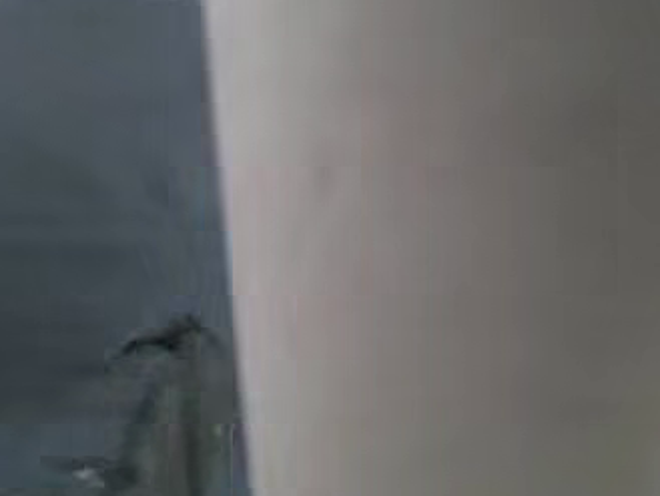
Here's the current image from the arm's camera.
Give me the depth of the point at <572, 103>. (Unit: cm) 4.2 cm
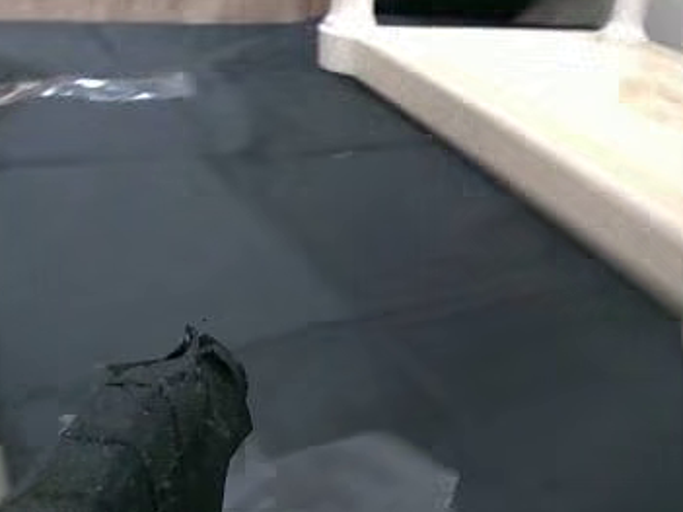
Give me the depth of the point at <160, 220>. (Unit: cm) 38.2 cm
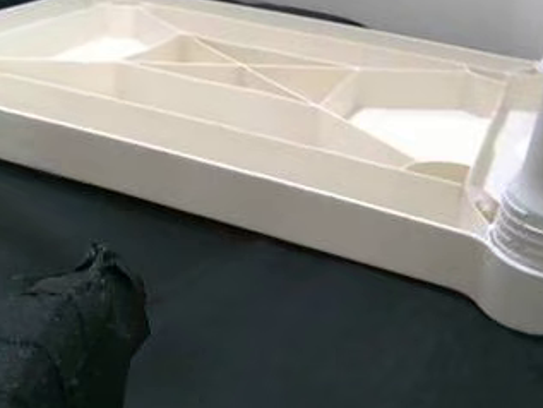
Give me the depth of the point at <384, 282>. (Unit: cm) 31.6 cm
